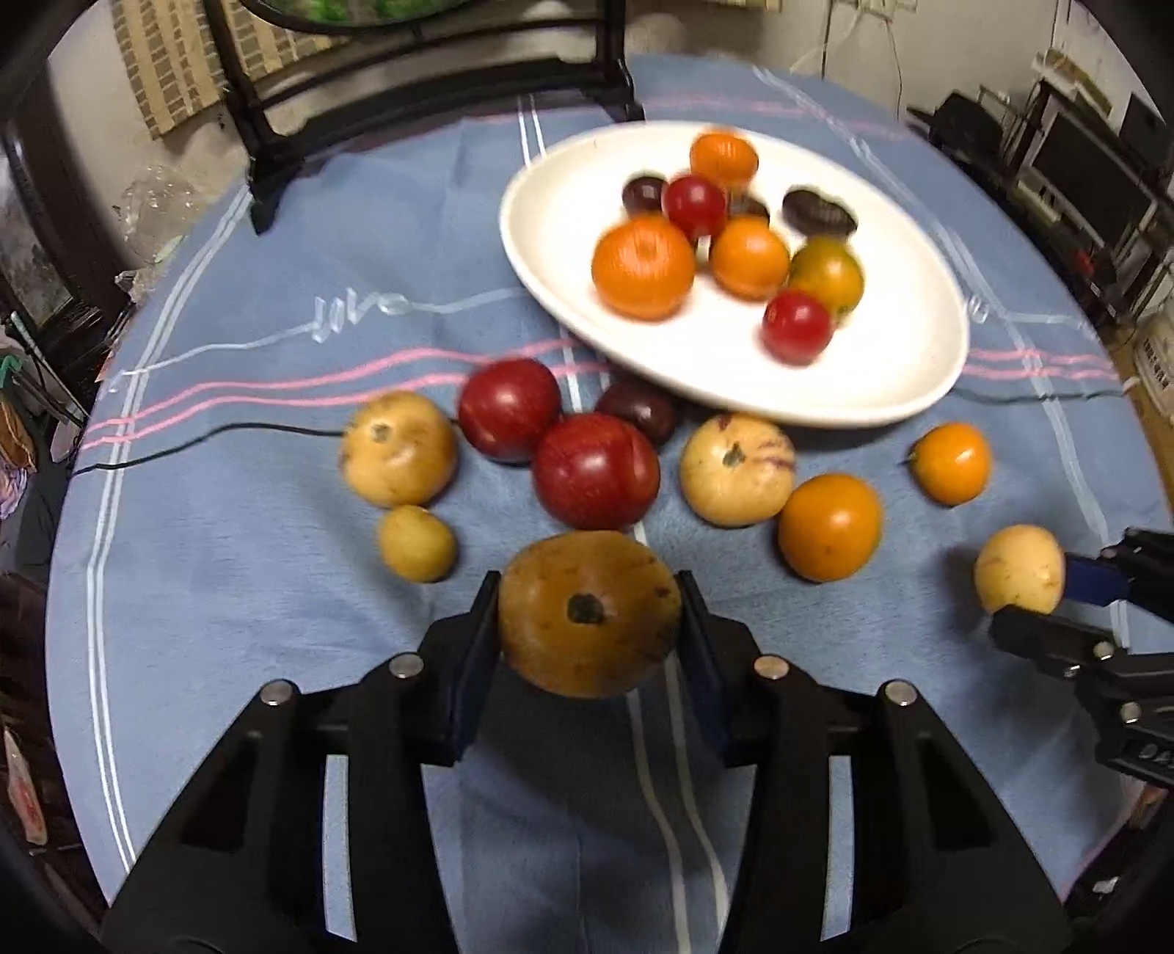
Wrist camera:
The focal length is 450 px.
Q1. If the image were spun a whole turn in its own plane, would the large fruit at <588, 607> lie to the right or left of the brownish-yellow fruit at <397, 455>?
A1. right

Q2. Compared with the left side of the image, does the right side show more or less of the brownish-yellow fruit at <397, 455>?
A2. less

